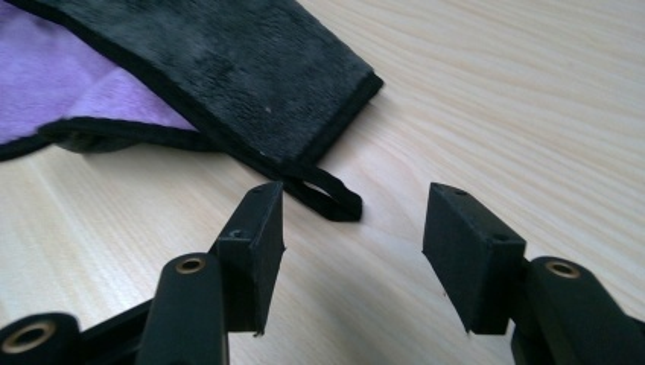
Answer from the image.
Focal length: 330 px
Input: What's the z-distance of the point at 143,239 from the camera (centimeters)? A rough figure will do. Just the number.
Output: 14
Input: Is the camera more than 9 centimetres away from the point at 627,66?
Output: yes
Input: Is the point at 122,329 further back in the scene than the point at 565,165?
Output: no
